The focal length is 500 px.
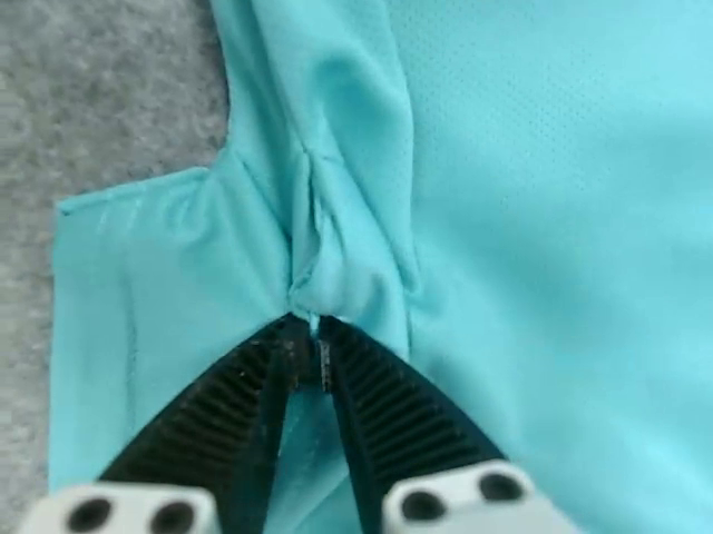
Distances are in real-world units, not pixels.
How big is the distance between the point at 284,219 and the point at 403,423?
52 millimetres

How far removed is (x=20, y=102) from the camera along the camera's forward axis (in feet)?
0.330

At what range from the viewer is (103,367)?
123mm

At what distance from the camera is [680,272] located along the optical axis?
0.129m

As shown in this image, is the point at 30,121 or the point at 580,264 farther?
the point at 580,264

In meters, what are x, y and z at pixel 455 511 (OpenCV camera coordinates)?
(0.015, 0.036, 0.072)

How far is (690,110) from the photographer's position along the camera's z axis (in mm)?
112

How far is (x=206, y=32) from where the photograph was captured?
0.099 meters

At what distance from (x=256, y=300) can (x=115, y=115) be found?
5.0cm

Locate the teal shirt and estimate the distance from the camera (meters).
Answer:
(535, 223), 0.121 meters

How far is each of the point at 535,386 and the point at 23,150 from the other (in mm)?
137

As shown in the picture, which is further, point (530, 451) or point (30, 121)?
point (530, 451)

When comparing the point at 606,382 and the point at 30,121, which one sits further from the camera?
the point at 606,382

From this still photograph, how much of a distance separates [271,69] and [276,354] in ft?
0.193

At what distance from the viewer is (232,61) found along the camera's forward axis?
10.1 centimetres

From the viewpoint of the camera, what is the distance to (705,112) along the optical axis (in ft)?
0.367

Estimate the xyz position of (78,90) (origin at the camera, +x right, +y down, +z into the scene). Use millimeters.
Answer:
(-54, -34, 101)

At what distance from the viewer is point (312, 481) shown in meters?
0.136
